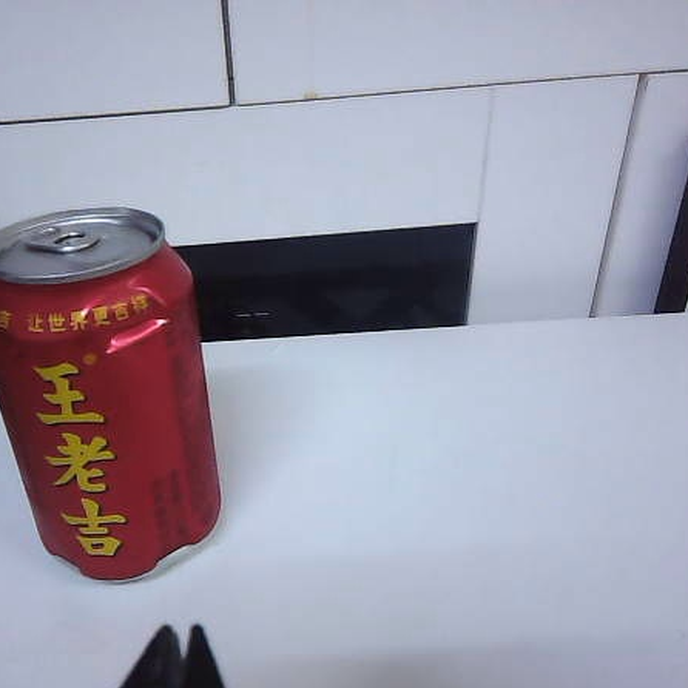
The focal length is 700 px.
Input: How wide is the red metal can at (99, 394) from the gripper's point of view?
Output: 6.2 centimeters
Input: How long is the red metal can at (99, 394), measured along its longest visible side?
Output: 11.9 centimeters
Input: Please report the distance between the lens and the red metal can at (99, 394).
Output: 19.6 centimeters
